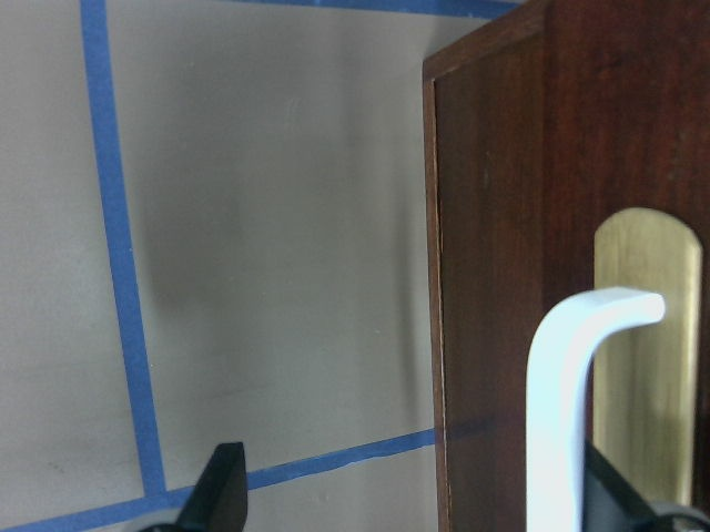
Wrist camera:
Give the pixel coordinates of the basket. Basket not visible.
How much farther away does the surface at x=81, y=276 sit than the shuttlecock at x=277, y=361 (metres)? No shuttlecock visible.
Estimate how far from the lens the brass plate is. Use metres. 0.138 m.
